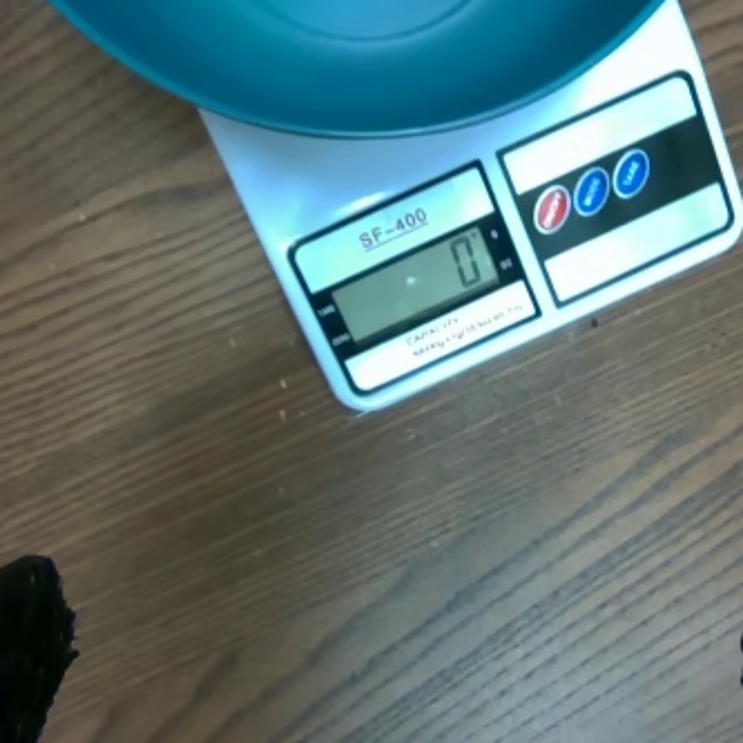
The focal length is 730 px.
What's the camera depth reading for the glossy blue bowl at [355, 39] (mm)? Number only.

206

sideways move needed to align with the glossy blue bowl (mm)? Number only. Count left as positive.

19

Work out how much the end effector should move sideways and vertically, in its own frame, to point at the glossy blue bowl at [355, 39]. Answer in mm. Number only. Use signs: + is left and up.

(19, 59)

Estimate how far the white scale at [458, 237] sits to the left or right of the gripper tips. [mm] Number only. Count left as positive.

-11

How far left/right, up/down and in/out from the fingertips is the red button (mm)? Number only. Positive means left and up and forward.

(-42, 9, 160)

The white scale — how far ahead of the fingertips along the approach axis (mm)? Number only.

154

